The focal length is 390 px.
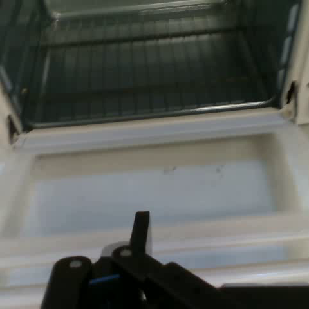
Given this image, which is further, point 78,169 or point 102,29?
point 102,29

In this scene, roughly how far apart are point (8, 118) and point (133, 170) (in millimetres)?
180

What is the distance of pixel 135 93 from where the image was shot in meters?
0.625

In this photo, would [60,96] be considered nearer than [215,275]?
No

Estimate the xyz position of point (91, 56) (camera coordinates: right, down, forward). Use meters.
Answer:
(-0.114, -0.177, 0.706)

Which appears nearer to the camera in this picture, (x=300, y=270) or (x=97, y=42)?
(x=300, y=270)

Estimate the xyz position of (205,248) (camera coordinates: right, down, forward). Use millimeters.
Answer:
(45, 83, 343)

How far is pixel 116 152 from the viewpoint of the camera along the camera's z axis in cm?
58.5

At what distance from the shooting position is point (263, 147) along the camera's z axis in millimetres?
562

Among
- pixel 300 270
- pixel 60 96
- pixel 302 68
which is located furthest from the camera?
pixel 60 96

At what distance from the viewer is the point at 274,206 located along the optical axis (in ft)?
1.627

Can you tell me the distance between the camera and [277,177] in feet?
1.690

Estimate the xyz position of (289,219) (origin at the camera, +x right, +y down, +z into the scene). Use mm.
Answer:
(126, 61, 363)

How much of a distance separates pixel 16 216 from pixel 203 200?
230 millimetres

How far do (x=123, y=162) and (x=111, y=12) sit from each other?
14.94 inches

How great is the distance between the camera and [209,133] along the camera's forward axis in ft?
1.708

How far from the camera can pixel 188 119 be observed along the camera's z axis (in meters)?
0.545

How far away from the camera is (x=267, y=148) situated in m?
0.552

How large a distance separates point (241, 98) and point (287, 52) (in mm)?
112

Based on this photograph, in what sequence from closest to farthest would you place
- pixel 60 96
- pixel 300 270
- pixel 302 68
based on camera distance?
pixel 300 270
pixel 302 68
pixel 60 96

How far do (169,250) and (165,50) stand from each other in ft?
1.480

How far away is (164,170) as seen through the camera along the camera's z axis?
0.555 meters

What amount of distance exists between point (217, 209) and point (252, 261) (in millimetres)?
81
